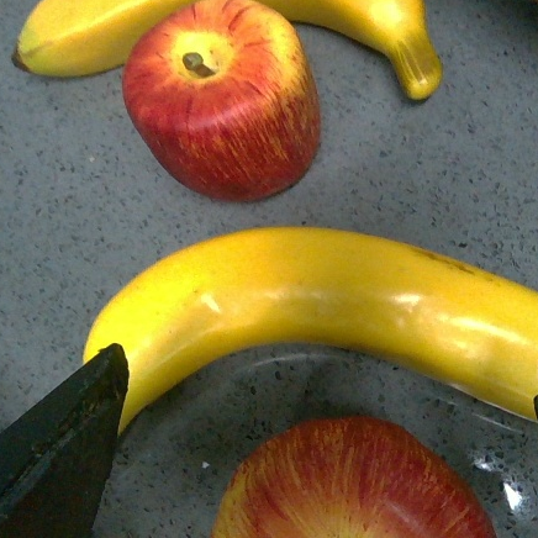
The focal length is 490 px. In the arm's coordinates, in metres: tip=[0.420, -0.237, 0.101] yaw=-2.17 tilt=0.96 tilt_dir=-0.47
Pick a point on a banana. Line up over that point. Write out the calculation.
Banana: pixel (399, 302)
Where the gripper would land: (337, 403)
Offset right in the image ~ 0.021 m
Offset up in the image ~ 0.025 m
Image right, in the arm's axes = (cos(yaw), sin(yaw)) = (cos(-2.17), sin(-2.17)) = (-0.564, -0.826)
Image up, in the arm's axes = (-sin(yaw), cos(yaw)) = (0.826, -0.564)
Move = offset right * image right + offset up * image up = 0.021 * (-0.564, -0.826) + 0.025 * (0.826, -0.564) = (0.009, -0.031) m
Goal = tip + move = (0.420, -0.237) + (0.009, -0.031) = (0.429, -0.268) m
Length of the move = sqrt(0.009**2 + (-0.031)**2) = 0.032 m
Lined up already (within 0.02 m)? 0.032 >= 0.02, so no
